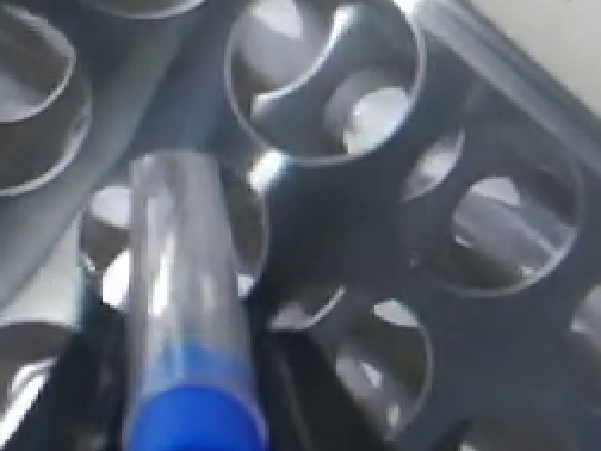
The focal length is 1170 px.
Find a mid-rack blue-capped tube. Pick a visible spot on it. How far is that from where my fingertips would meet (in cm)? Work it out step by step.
Where the fingertips would meet: pixel (192, 416), depth ≈ 12.0 cm
Mid-rack blue-capped tube: pixel (180, 294), depth ≈ 11.5 cm
Forward = object depth - fingertip depth = 11.5 - 12.0 = -0.5 cm
Right of the fingertips ≈ -0.1 cm
Down from the fingertips ≈ -1.3 cm
Total distance = √(forward² + right² + down²) = √((-0.5)² + (-0.1)² + (-1.3)²) = 1.4 cm
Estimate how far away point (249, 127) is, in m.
0.133
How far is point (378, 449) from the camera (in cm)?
9.3
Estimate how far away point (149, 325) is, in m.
0.112
